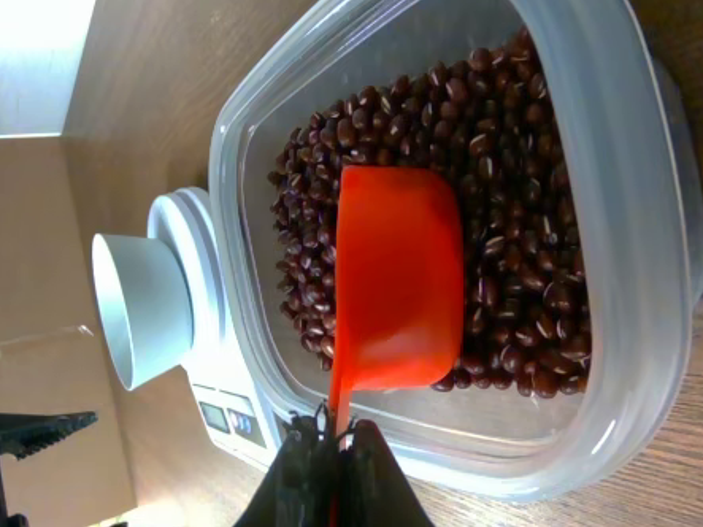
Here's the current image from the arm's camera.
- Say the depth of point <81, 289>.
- 1.10 m
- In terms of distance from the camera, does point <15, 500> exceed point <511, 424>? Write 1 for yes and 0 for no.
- 1
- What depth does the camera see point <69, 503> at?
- 1.05 m
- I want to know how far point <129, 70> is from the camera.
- 0.56 m
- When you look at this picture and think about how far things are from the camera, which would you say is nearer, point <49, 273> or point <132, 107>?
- Point <132, 107>
